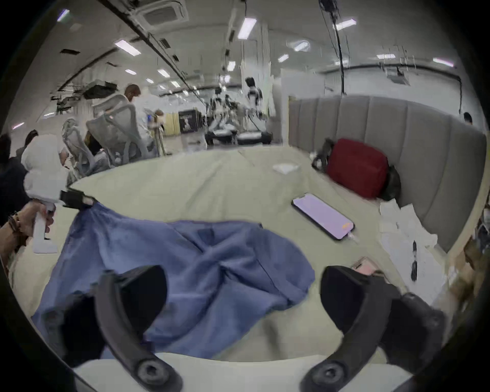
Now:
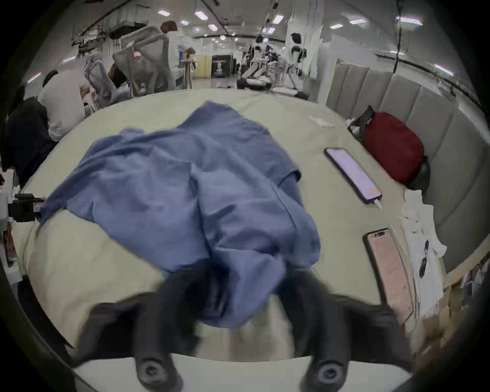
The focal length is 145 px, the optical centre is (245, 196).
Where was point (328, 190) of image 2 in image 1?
[300, 245]
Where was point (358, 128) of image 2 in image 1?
[321, 162]
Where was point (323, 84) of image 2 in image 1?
[283, 120]
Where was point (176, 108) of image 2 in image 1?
[151, 184]
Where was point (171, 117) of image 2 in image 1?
[148, 197]
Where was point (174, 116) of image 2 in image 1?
[151, 196]
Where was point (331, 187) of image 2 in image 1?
[302, 242]
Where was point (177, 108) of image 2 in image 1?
[152, 184]
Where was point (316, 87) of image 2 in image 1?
[277, 123]
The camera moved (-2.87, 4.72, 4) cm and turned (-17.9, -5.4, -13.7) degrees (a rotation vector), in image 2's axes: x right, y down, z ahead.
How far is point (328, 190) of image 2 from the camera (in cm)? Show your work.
Same point in image 1: (300, 245)
Lens distortion: too large to triangulate
Depth ≈ 21.7 cm
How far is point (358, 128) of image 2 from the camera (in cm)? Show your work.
Same point in image 1: (321, 162)
Lens distortion: too large to triangulate
Depth ≈ 37.3 cm
